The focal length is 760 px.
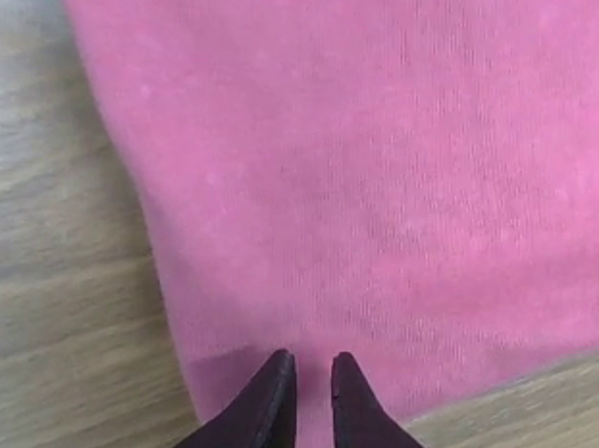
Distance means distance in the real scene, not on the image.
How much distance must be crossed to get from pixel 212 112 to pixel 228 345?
4.8cm

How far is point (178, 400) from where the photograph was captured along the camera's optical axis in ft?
0.54

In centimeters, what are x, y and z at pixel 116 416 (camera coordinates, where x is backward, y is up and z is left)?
(-16.2, -4.1, 3.9)

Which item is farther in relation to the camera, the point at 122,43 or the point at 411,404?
the point at 411,404

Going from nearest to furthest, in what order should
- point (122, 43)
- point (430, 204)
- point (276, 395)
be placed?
point (276, 395) → point (122, 43) → point (430, 204)

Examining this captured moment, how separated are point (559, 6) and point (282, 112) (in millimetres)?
65

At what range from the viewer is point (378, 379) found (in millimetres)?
166

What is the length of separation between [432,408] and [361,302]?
3.3 cm

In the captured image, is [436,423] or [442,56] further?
[436,423]

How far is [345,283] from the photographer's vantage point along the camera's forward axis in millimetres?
161

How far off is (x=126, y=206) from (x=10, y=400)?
4.7cm

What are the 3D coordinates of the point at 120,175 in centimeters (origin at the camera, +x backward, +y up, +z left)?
(-15.3, 0.9, 3.5)

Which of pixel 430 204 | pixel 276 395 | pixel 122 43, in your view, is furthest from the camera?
pixel 430 204

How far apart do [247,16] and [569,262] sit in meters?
0.09

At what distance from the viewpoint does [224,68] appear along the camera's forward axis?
0.15 m

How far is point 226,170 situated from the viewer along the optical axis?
15.2 centimetres

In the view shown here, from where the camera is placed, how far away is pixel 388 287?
0.16 meters

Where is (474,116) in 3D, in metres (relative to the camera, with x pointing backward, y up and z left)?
(-0.163, 0.023, -0.038)

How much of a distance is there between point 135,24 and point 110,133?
0.82 inches

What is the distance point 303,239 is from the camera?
158 millimetres

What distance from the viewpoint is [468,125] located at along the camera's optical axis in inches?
6.41

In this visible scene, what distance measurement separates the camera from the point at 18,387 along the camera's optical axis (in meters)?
0.15
